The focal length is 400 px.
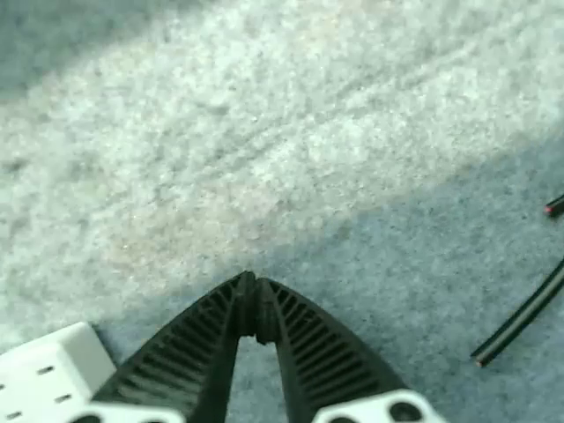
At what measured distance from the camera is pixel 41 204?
15.2cm

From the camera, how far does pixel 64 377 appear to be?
5.58 inches

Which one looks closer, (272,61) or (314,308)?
(314,308)

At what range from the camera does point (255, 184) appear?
0.483 feet

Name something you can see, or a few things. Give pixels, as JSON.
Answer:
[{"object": "black cable", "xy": [520, 318]}]

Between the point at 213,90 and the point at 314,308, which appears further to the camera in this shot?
the point at 213,90

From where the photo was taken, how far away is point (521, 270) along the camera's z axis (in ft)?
0.477

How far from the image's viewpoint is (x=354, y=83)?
0.144 metres

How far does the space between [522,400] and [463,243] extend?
0.064 metres

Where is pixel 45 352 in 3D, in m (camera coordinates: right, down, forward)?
(-0.088, 0.050, 0.142)

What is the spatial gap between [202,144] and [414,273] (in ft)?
0.302

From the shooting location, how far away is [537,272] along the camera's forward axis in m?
0.145

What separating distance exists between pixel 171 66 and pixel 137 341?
105 millimetres

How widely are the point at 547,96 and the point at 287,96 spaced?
0.301ft

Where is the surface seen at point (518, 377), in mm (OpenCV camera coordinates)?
(84, 62, 149)

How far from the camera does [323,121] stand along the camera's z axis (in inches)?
5.71

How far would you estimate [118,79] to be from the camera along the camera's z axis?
0.148m

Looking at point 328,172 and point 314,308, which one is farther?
point 328,172
